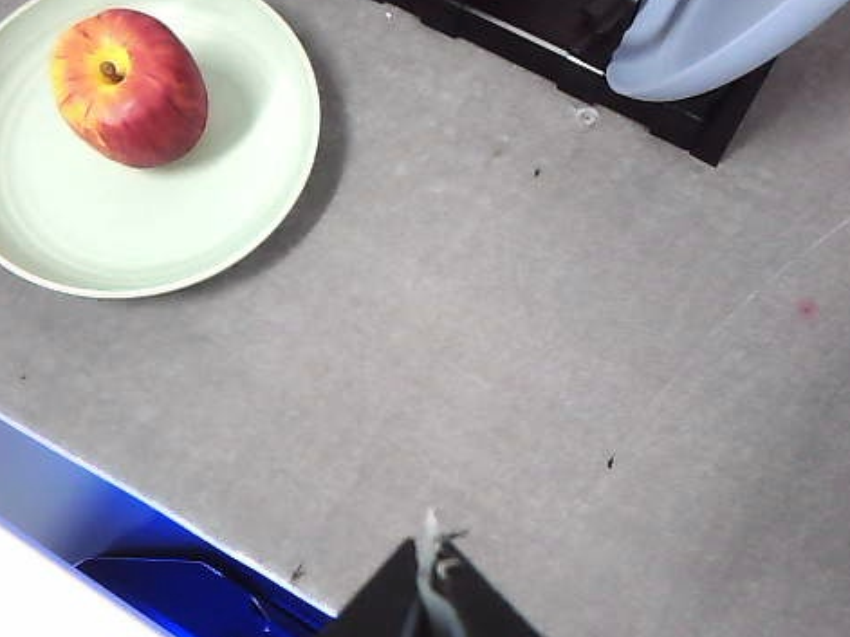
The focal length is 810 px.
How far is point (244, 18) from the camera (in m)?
0.455
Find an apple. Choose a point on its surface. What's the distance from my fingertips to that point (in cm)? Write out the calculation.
Where the fingertips would meet: at (428, 560), depth ≈ 13.4 cm
Apple: at (129, 82), depth ≈ 38.6 cm
Ahead = object depth − fingertip depth = 38.6 − 13.4 = 25.2 cm
Right of the fingertips ≈ -14.2 cm
Down from the fingertips ≈ -17.8 cm
Total distance = √(ahead² + right² + down²) = √(25.2² + (-14.2)² + (-17.8)²) = 34.0 cm
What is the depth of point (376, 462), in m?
0.407
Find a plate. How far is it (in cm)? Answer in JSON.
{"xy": [80, 224], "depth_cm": 43.5}
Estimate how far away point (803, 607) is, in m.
0.386
